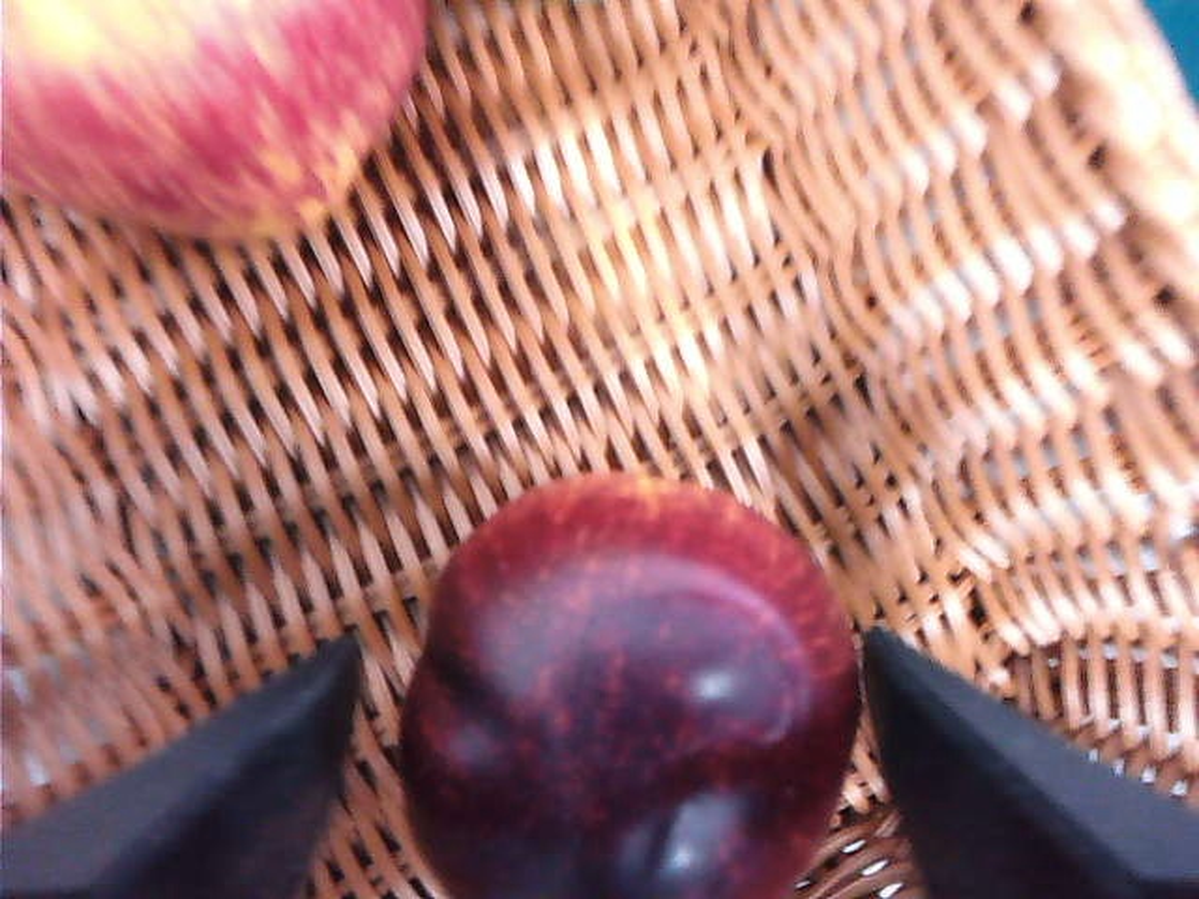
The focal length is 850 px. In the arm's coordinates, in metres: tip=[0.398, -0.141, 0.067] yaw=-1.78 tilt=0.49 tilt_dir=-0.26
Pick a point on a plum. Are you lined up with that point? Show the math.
Plum: at (632, 690)
Where the gripper would land: (620, 655)
Offset right in the image ≈ 0.001 m
Offset up in the image ≈ 0.000 m
Image right, in the arm's axes = (cos(yaw), sin(yaw)) = (cos(-1.78), sin(-1.78)) = (-0.208, -0.978)
Image up, in the arm's axes = (-sin(yaw), cos(yaw)) = (0.978, -0.208)
Move = offset right × image right + offset up × image up = 0.001 × (-0.208, -0.978) + 0.000 × (0.978, -0.208) = (0.000, -0.001) m
Goal = tip + move = (0.398, -0.141) + (0.000, -0.001) = (0.398, -0.142) m
Length of the move = √(0.000² + (-0.001)²) = 0.001 m
Lined up (within 0.02 m)? 0.001 < 0.02, so yes
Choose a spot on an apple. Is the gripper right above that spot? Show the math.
Apple: at (197, 105)
Where the gripper would land: (620, 655)
Offset right in the image ≈ -0.049 m
Offset up in the image ≈ 0.067 m
Image right, in the arm's axes = (cos(yaw), sin(yaw)) = (cos(-1.78), sin(-1.78)) = (-0.208, -0.978)
Image up, in the arm's axes = (-sin(yaw), cos(yaw)) = (0.978, -0.208)
Move = offset right × image right + offset up × image up = -0.049 × (-0.208, -0.978) + 0.067 × (0.978, -0.208) = (0.076, 0.034) m
Goal = tip + move = (0.398, -0.141) + (0.076, 0.034) = (0.474, -0.107) m
Length of the move = √(0.076² + 0.034²) = 0.083 m
Lined up (within 0.02 m)? 0.083 ≥ 0.02, so no
